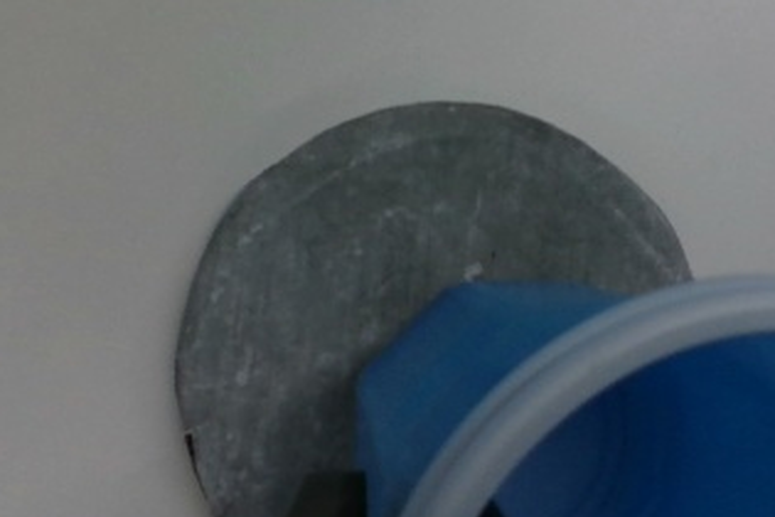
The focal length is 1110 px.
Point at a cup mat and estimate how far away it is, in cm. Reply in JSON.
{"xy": [370, 252], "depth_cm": 18.1}
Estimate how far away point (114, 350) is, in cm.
18.3
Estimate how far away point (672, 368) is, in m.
0.18
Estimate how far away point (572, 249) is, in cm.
18.5
